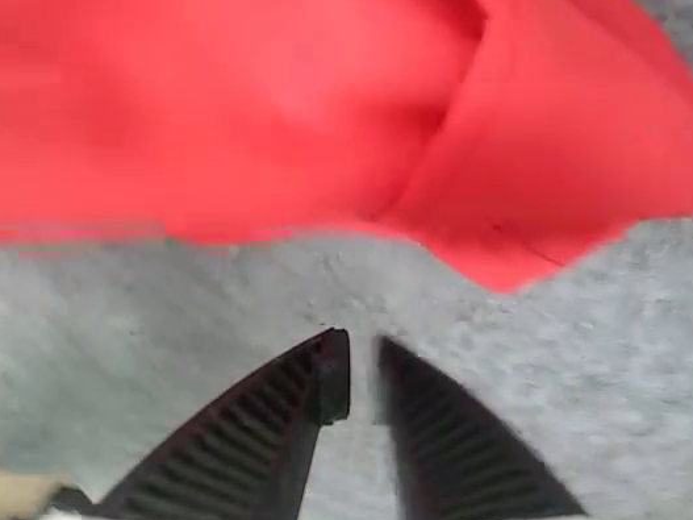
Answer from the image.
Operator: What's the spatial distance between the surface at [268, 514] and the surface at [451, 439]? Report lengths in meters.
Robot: 0.03 meters
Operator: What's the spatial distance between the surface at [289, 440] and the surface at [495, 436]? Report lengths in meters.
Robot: 0.03 meters
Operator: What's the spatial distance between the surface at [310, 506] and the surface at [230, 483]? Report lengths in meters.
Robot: 0.14 meters
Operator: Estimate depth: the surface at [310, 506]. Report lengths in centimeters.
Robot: 22 centimeters
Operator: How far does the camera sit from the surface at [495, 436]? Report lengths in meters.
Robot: 0.10 meters
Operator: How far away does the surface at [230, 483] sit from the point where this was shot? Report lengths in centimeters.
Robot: 9 centimeters
